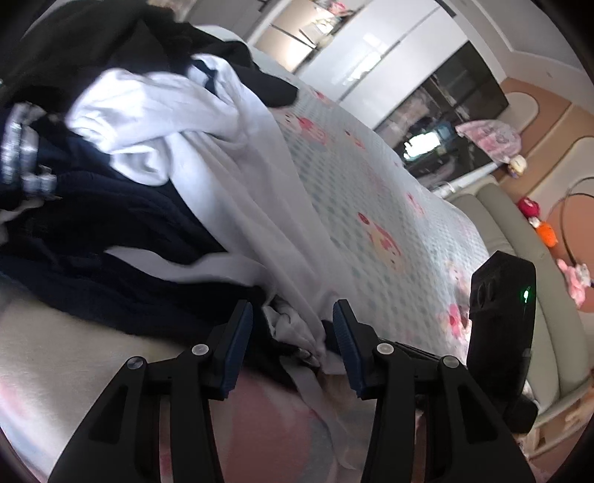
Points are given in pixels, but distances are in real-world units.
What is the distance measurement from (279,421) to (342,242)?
0.23 m

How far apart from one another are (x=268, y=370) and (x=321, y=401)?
43mm

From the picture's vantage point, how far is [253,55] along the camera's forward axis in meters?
0.68

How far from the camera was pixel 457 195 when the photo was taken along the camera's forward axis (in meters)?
1.26

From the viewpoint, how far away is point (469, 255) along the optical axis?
77.6 cm

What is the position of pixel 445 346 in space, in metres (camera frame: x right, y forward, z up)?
(0.306, 0.347, -0.198)

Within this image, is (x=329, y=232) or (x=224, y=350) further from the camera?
(x=329, y=232)

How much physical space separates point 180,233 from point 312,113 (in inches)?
26.81

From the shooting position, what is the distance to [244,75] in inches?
11.72

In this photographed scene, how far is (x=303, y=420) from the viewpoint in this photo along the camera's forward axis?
0.10 metres

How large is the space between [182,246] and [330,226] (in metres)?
0.21

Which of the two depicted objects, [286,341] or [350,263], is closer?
[286,341]

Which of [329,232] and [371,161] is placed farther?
[371,161]

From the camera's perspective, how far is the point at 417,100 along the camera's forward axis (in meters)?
1.45

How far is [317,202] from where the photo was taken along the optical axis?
0.32m

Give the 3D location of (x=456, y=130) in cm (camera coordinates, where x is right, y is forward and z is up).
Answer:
(153.7, 151.1, 108.2)

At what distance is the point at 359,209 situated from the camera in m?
0.41
